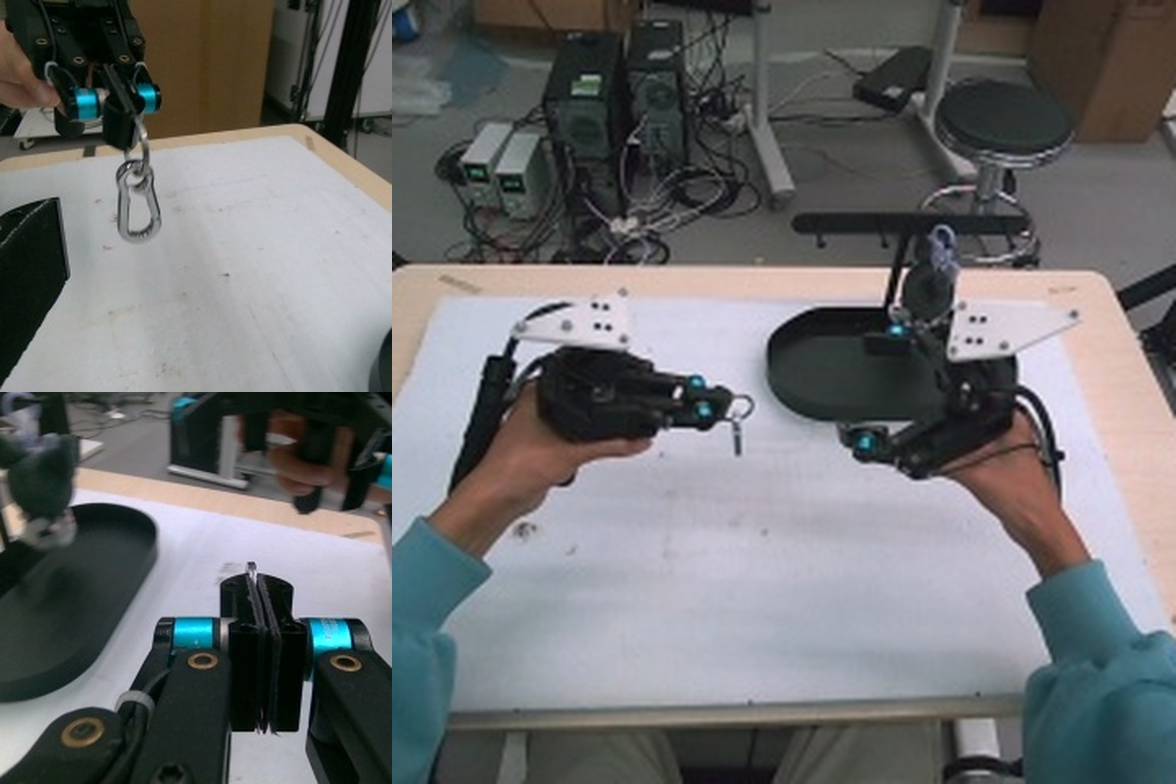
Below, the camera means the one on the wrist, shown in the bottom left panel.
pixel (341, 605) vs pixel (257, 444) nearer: pixel (257, 444)
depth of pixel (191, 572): 44.2 centimeters
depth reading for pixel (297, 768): 26.5 centimeters
